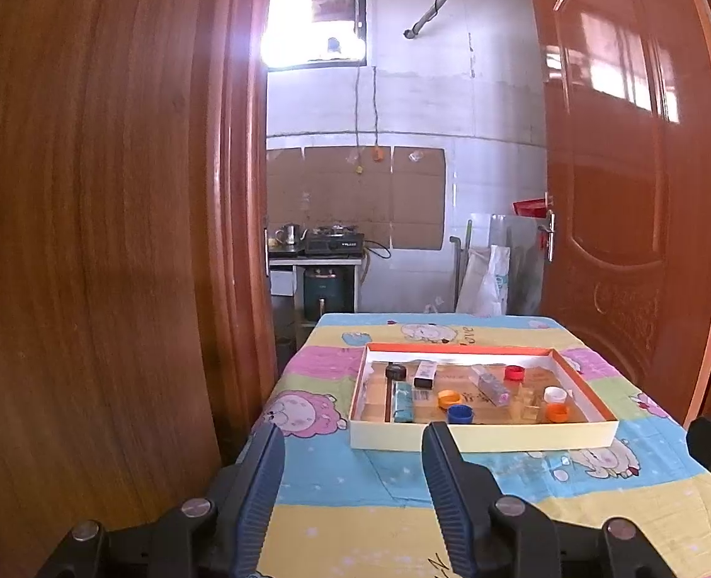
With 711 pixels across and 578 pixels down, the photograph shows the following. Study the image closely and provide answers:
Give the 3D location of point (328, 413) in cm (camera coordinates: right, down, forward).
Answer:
(-3.2, 14.6, 43.6)

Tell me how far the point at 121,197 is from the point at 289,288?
1.847 metres

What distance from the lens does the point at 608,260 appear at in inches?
35.85

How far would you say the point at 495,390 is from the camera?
1.460 feet

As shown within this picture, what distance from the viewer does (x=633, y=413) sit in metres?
0.402

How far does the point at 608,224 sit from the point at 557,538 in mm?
1103

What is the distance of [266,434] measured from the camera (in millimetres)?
106

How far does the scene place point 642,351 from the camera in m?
0.745

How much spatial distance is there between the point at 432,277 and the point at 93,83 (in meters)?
2.375

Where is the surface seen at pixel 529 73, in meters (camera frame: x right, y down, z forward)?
(1.186, -1.525, 2.186)

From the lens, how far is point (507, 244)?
2.402m

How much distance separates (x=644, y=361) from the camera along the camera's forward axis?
0.732m

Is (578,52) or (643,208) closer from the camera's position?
(643,208)

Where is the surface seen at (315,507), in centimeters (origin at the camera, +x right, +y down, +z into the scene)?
(-3.3, 17.8, 28.1)

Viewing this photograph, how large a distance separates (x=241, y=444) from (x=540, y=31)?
64.16 inches

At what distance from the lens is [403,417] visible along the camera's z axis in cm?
40.6

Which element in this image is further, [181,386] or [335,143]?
[335,143]

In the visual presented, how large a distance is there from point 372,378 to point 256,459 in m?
0.443

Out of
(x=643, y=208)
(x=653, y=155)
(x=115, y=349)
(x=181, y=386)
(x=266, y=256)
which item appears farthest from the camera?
(x=643, y=208)

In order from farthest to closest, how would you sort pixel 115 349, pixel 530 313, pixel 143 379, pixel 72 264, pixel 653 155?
pixel 530 313, pixel 653 155, pixel 143 379, pixel 115 349, pixel 72 264

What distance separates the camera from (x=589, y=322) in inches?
39.83

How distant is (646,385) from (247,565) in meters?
0.982

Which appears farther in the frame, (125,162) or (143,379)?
(143,379)
